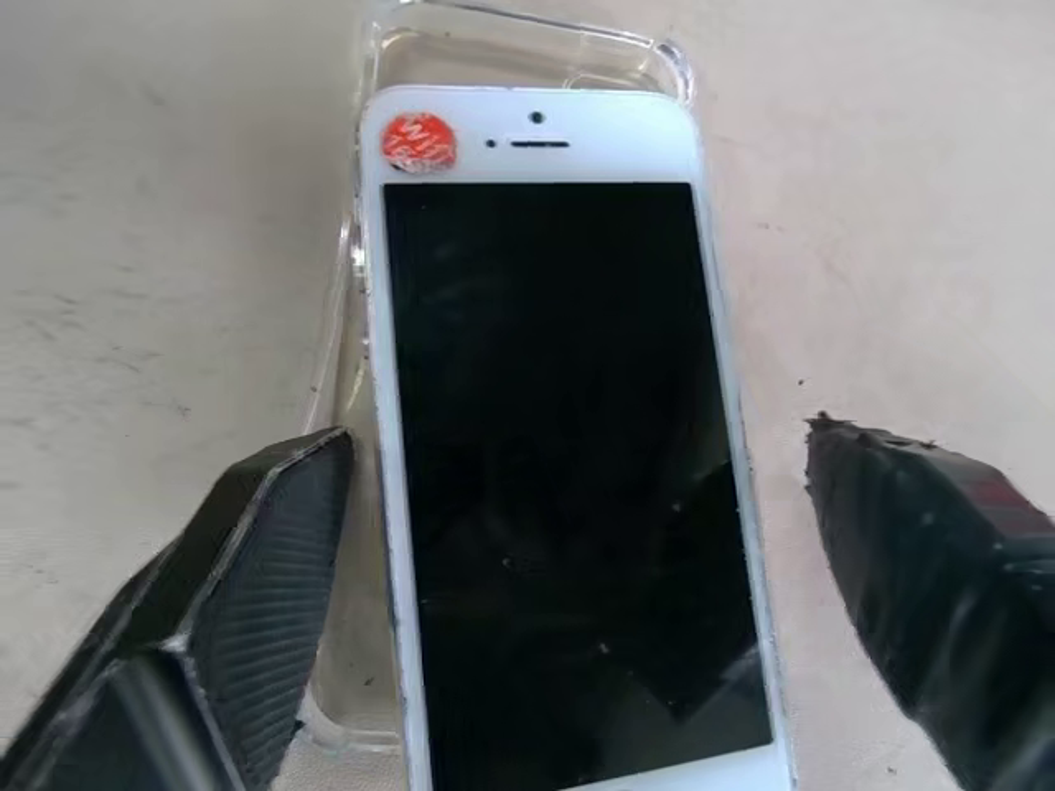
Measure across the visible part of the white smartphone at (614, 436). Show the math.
True span ≈ 5.4 cm
Endpoints: (381, 457), (741, 425)
Span in the image = √((741 - 381)² + (457 - 425)²) = 361 px
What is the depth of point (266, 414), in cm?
10.0
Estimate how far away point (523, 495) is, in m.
0.09
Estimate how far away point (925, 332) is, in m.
0.14
